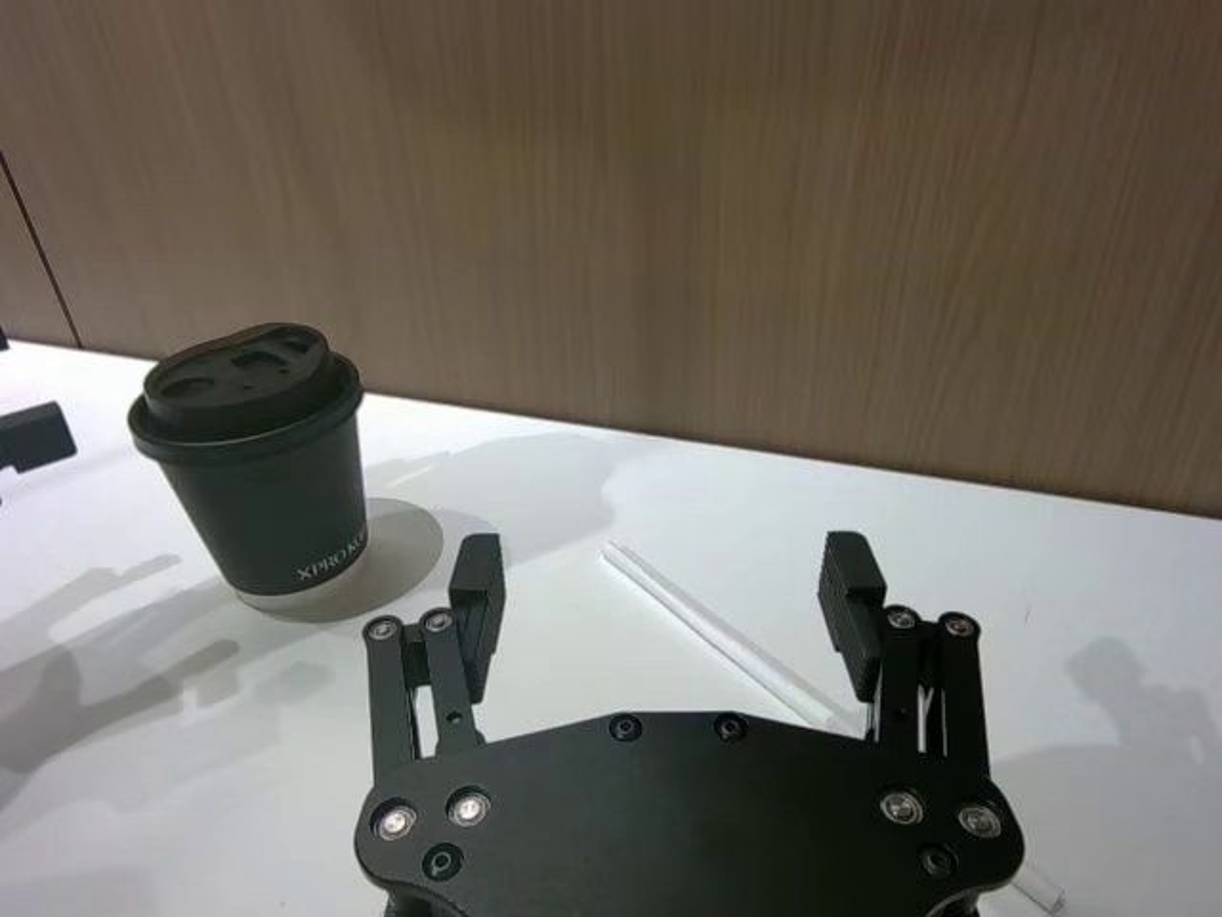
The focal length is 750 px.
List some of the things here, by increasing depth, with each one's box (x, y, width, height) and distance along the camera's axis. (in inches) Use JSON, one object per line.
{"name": "black paper coffee cup", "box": [128, 325, 239, 284], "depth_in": 11.2}
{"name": "white paper straw", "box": [603, 543, 462, 372], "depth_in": 11.7}

